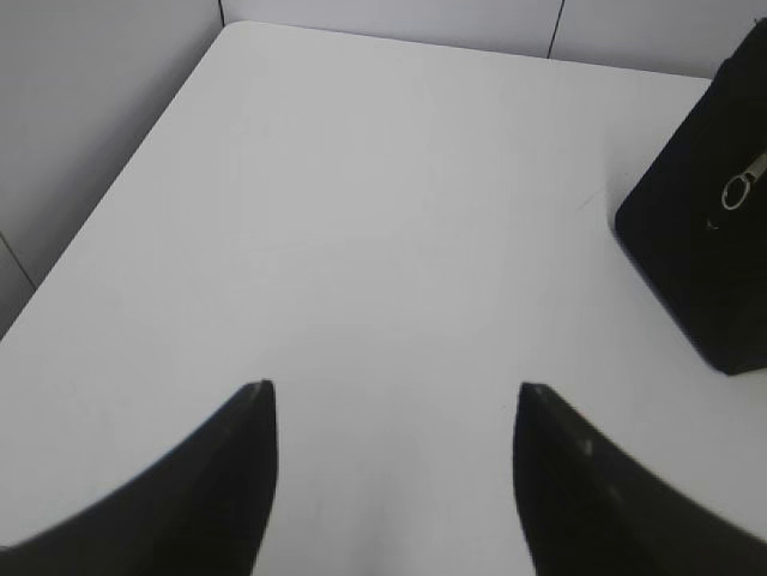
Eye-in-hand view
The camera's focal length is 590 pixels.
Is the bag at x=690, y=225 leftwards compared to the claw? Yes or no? No
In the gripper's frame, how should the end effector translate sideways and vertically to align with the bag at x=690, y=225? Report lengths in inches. 8.3 inches right, 1.9 inches down
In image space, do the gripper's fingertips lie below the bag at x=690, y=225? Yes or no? Yes
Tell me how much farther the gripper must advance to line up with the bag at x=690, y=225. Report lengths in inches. 11.7 inches
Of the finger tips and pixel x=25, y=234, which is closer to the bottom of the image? The finger tips
